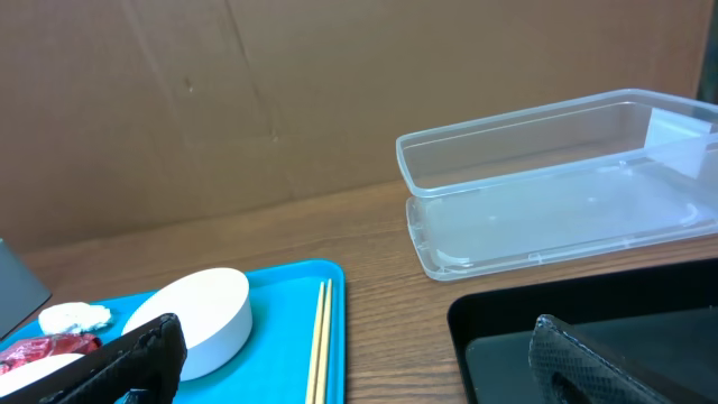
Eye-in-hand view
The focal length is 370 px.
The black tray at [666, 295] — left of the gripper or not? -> no
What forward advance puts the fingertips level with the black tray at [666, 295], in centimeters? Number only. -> 15.6
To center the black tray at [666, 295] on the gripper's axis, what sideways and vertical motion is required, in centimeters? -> right: 24.3 / down: 11.4
